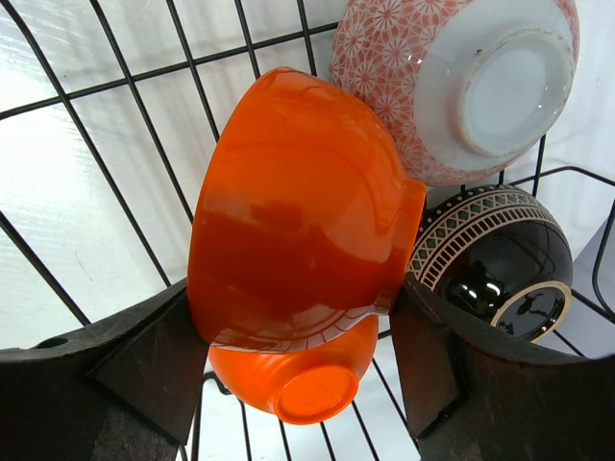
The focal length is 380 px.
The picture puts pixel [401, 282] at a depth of 122 mm.
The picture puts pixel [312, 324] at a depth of 115 mm.
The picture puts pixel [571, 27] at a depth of 148 mm.
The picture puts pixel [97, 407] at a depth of 70 mm.
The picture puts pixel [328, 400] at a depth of 213 mm.
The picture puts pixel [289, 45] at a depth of 181 mm.
